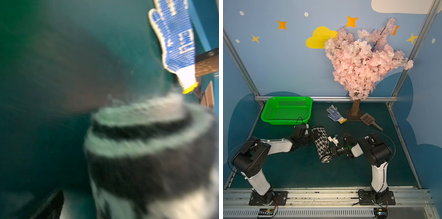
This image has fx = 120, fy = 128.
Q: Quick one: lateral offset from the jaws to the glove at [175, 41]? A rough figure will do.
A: I'd say 0.09 metres right.
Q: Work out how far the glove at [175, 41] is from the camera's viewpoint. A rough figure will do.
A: Estimated at 0.22 metres.
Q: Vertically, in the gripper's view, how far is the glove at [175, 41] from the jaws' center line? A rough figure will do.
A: Approximately 0.10 metres up.
